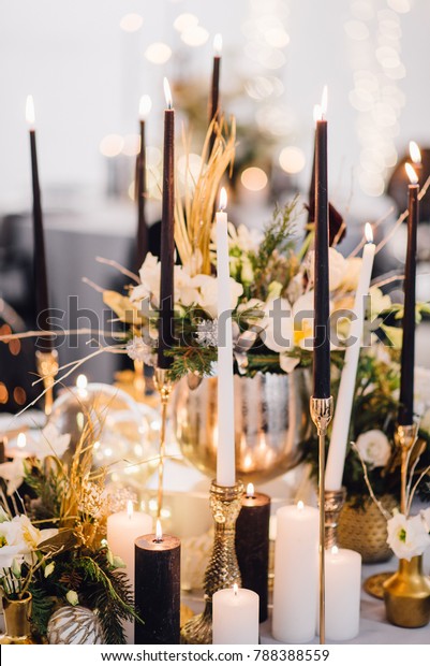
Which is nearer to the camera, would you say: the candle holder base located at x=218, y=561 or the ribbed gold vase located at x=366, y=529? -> candle holder base
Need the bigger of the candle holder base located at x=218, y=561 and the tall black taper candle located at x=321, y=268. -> tall black taper candle
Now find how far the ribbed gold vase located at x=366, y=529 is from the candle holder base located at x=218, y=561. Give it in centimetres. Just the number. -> 24
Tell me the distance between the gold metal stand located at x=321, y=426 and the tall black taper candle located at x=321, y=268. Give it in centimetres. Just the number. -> 14
